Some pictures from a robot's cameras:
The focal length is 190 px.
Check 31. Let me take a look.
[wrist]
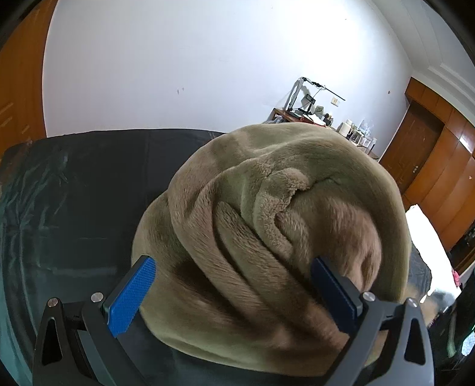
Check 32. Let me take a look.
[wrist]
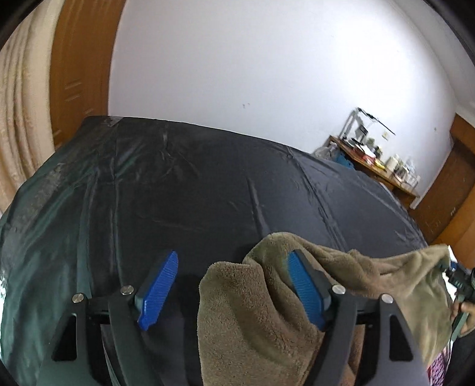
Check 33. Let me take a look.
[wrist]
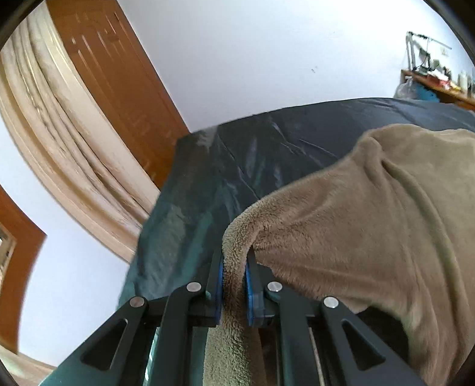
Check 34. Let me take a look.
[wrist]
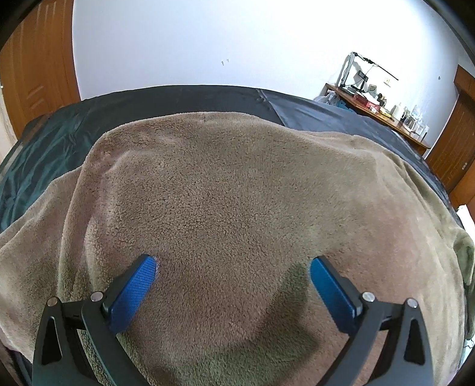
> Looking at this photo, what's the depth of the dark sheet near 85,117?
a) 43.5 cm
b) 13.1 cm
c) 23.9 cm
c
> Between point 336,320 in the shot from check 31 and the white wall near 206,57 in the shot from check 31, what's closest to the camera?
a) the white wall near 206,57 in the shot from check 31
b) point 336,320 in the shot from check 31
b
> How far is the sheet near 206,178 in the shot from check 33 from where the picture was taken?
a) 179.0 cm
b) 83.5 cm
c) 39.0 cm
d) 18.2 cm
c
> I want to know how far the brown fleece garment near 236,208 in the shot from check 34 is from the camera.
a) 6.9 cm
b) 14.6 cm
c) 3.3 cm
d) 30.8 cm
b
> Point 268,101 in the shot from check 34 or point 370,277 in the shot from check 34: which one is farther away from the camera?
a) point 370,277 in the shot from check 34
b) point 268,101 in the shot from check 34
b
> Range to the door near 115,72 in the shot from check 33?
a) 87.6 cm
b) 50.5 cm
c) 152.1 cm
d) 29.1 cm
a
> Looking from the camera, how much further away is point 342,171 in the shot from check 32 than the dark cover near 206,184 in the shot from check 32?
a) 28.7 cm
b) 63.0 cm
a
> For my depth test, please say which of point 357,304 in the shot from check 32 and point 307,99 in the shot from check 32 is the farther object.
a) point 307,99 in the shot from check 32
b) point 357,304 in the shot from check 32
a
